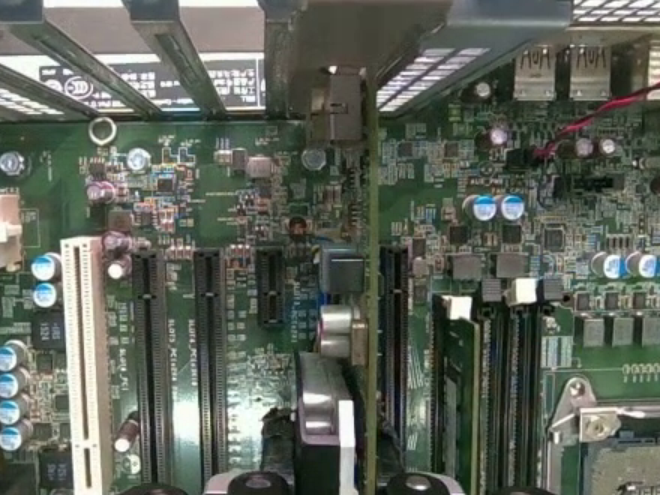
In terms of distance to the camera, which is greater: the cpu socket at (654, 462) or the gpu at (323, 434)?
cpu socket

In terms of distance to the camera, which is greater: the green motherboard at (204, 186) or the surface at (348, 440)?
green motherboard at (204, 186)

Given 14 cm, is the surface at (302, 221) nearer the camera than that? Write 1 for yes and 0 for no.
0

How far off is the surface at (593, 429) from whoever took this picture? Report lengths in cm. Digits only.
21.2

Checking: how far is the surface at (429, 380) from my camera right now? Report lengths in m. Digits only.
0.208

